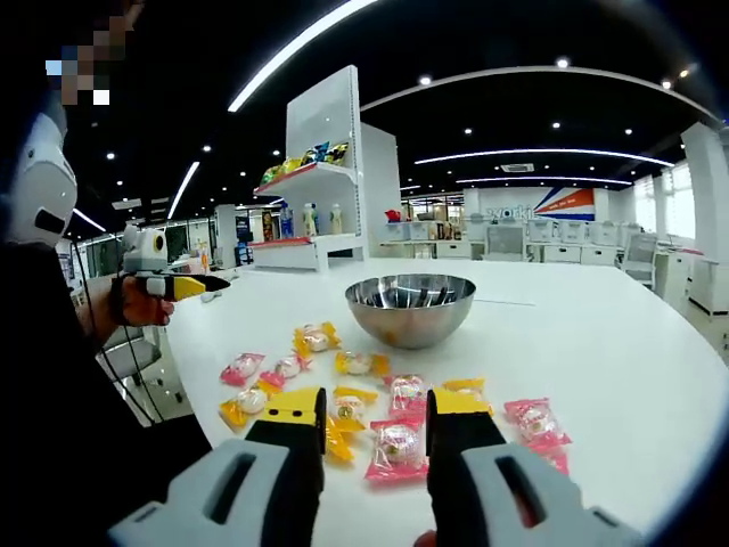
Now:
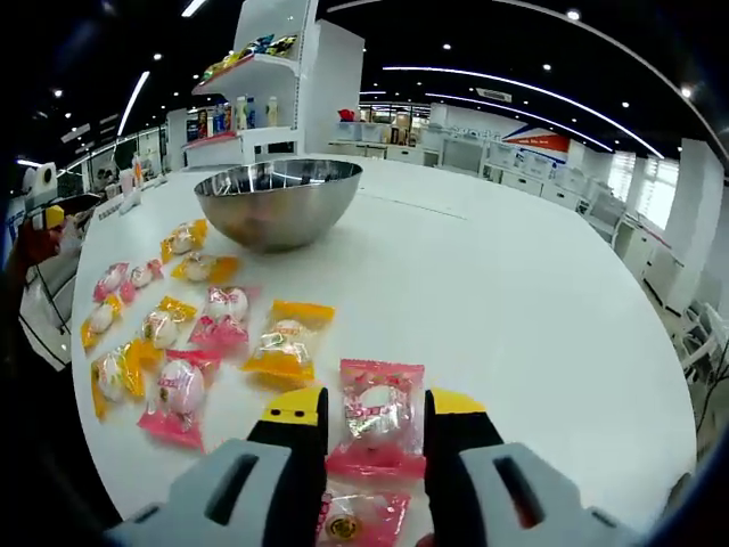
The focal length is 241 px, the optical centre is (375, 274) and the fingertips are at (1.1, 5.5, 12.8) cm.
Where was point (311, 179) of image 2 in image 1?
[428, 291]
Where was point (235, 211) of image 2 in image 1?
[391, 321]
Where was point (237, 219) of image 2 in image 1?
[394, 327]
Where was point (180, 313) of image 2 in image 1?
[360, 398]
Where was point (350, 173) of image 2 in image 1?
[463, 287]
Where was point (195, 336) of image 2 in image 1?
[393, 410]
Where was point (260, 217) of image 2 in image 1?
[413, 326]
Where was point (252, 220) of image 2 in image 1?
[406, 328]
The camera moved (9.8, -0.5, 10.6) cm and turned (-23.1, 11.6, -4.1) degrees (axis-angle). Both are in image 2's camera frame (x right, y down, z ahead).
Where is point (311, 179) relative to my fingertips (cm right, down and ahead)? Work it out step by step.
Same point in image 1: (428, 291)
Lens distortion: too large to triangulate
Depth by eye ≈ 29.3 cm
Right of the camera ≈ -8.4 cm
Down from the camera ≈ -12.6 cm
From the fingertips = (right, down, depth) − fingertips = (-8.4, -12.6, 29.3) − (1.1, 5.5, 12.8) = (-9.5, -18.1, 16.5) cm
Is that point where the fingertips would close? no
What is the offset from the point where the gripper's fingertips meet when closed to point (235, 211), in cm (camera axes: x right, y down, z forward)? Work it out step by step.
Same point in image 1: (391, 321)
Lens distortion: too large to triangulate
Depth by eye ≈ 17.6 cm
Right of the camera ≈ -12.0 cm
Down from the camera ≈ -5.4 cm
From the fingertips = (right, down, depth) − fingertips = (-12.0, -5.4, 17.6) − (1.1, 5.5, 12.8) = (-13.1, -10.9, 4.8) cm
Is that point where the fingertips would close? no
